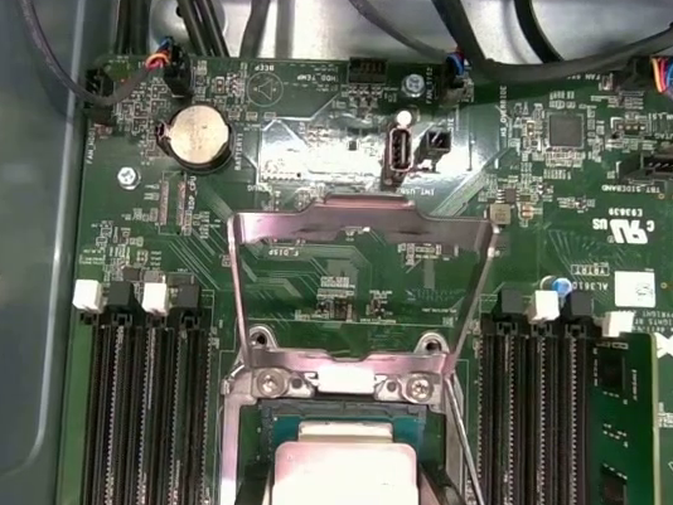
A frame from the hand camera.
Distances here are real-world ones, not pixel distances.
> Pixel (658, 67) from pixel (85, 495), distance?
Approximately 22.2 centimeters
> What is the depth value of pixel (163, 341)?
Approximately 15.5 centimeters
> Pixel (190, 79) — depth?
Approximately 17.1 centimeters
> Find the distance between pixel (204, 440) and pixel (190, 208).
Approximately 7.5 centimeters
